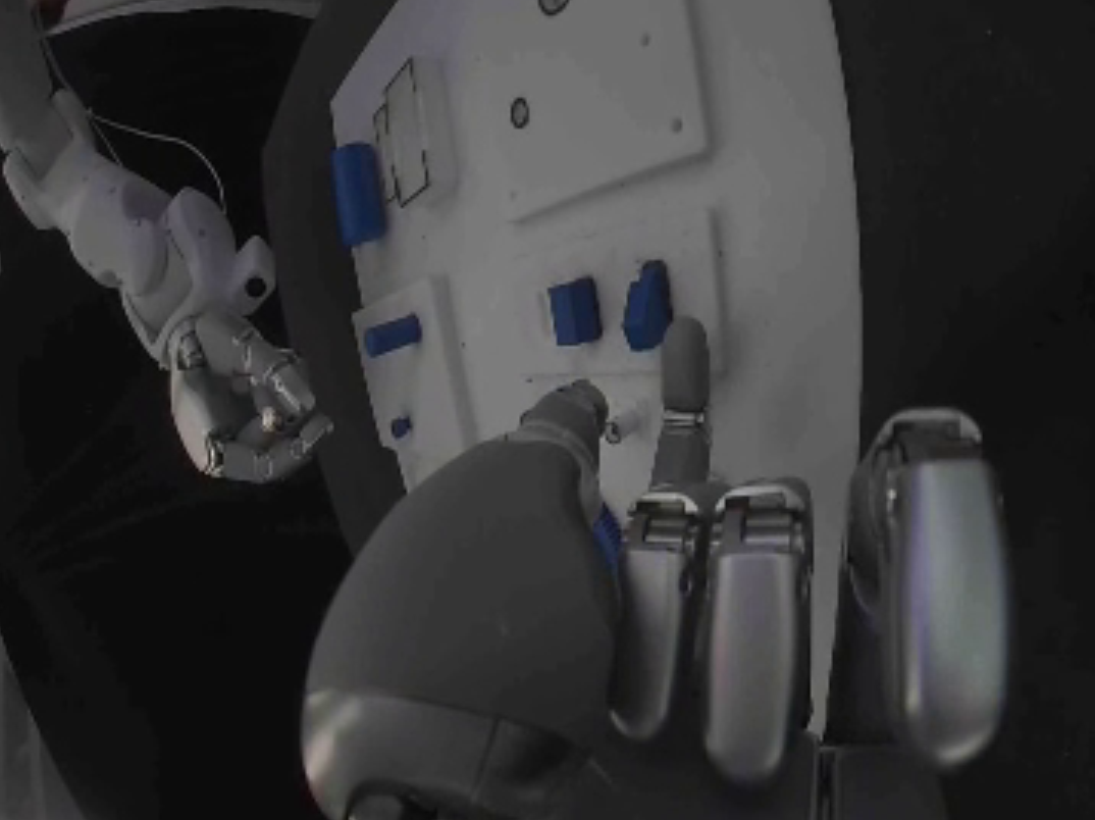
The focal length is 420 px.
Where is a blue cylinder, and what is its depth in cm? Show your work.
Pixel: (356, 166)
Opposite edges: (352, 144), (364, 241)
Size in pixels = sqrt((364 - 352)^2 + (241 - 144)^2) = 98 px
True size: about 6.3 cm
Depth = focal length * true size / size in pixels = 420 * 6.3 / 98 = 27.0 cm
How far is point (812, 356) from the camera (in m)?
0.142
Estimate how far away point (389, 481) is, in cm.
42.8
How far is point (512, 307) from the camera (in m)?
0.217
